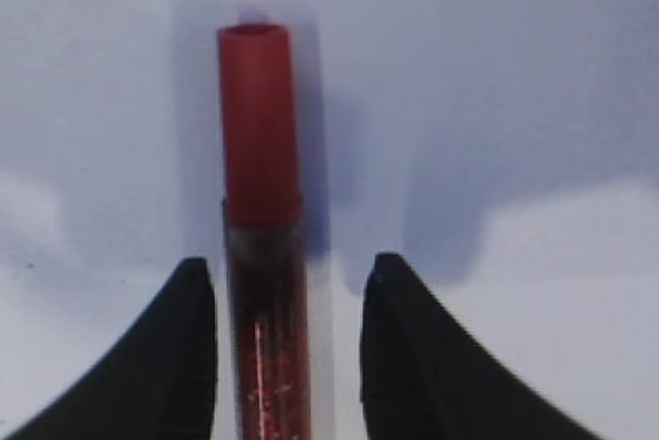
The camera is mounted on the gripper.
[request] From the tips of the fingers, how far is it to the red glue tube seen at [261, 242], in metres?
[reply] 0.008 m
